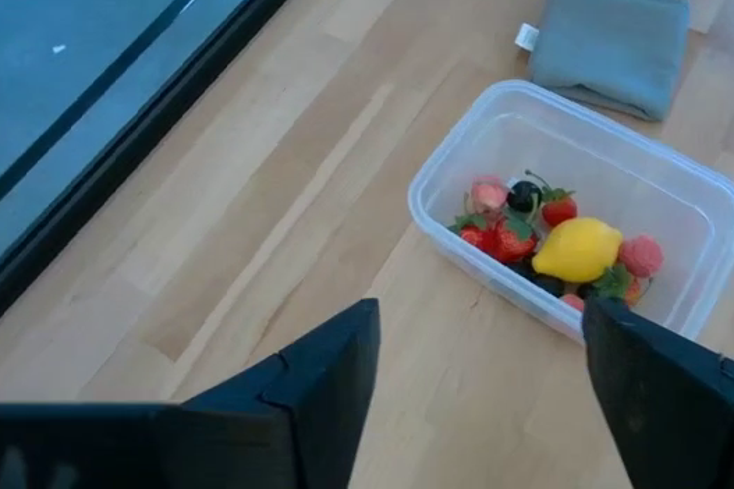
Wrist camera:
Depth-wise, along the approach, the strawberry at pixel (559,209) lies in front of the fingers by 22.1 cm.
Depth-wise, along the approach, the yellow lemon lies in front of the fingers by 18.0 cm.
Depth-wise, along the approach, the dark berry at pixel (525,191) lies in front of the fingers by 22.7 cm.
For the fingers to line up with the strawberry at pixel (559,209), the hand should shift 8.2 cm right.
To line the gripper up with the dark berry at pixel (525,191), it needs to move 5.8 cm right.
In the left-right direction, the yellow lemon is displaced from the claw by 8.3 cm right.
